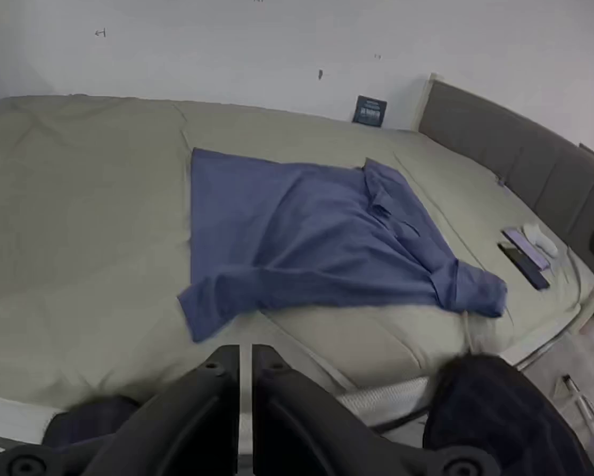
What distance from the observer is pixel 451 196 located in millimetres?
812

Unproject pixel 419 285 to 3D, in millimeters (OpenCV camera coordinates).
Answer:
(187, 73, 438)

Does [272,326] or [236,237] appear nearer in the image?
[272,326]

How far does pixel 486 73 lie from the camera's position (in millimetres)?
1477

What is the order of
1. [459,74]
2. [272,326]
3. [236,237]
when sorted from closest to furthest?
[272,326], [236,237], [459,74]

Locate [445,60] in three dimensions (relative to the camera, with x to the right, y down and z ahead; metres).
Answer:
(0.860, -0.941, 1.367)

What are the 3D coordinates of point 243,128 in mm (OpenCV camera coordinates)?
(-155, -327, 856)

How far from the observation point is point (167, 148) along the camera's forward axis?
2.053ft

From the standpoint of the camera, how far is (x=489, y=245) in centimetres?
65.1

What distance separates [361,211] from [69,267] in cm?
50.3

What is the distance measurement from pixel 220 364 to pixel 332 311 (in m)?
0.288

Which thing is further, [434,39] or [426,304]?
[434,39]

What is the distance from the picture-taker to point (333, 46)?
3.898 feet

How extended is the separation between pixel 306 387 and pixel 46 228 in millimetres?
441

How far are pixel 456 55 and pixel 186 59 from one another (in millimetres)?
1431

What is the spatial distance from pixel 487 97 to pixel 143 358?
216.7 cm

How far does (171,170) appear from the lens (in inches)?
21.53

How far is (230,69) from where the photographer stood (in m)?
1.126

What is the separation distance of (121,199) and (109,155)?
7.55 inches

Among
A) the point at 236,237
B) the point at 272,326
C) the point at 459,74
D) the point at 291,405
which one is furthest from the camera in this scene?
the point at 459,74

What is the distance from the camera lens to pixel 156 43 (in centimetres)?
96.2

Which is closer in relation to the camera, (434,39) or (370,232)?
(370,232)

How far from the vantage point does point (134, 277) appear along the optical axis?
320 millimetres
